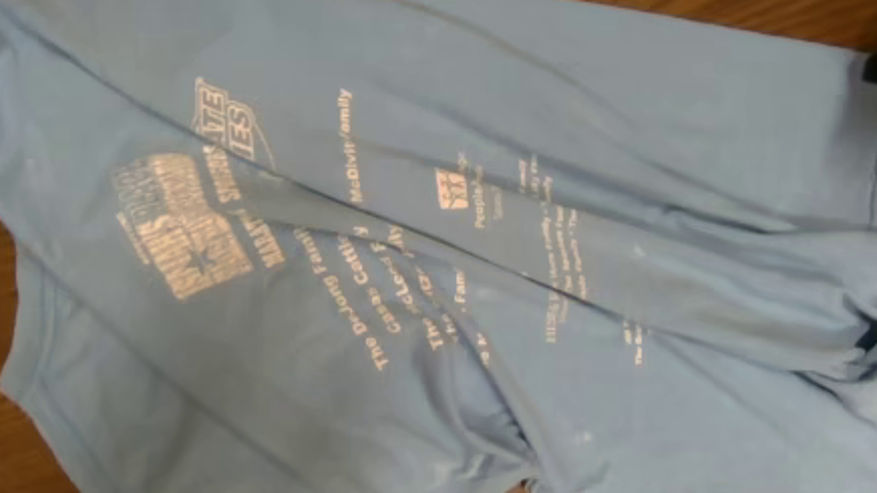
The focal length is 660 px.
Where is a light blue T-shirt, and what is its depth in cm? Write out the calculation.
Location: (457, 244)
Edge pixels: (14, 337), (862, 83)
Span in pixels = √((862 − 14)² + (337 − 83)²) = 885 px
Real span ≈ 58.2 cm
Depth = focal length × real span ÷ span in pixels = 660 × 58.2 ÷ 885 = 43.4 cm
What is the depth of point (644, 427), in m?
0.442
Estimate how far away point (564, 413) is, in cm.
43.4
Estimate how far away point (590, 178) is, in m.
0.428
